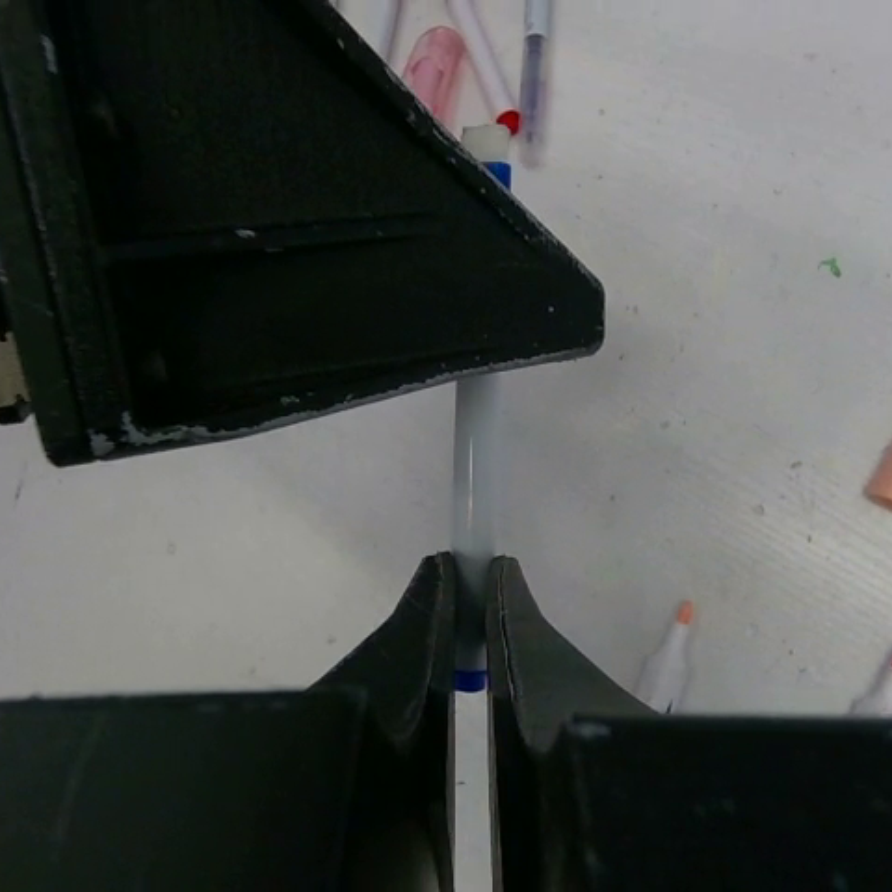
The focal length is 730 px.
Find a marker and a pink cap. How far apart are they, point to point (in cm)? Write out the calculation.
Marker: at (668, 669), depth ≈ 23.7 cm
Pink cap: at (432, 69), depth ≈ 30.1 cm
Gap in the image plane ≈ 24.4 cm
Depth gap = 30.1 - 23.7 = 6.4 cm
Distance = √(gap in the image plane² + depth gap²) = √(24.4² + 6.4²) = 25.2 cm
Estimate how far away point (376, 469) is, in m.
0.28
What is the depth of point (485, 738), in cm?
25.2
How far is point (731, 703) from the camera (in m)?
0.23
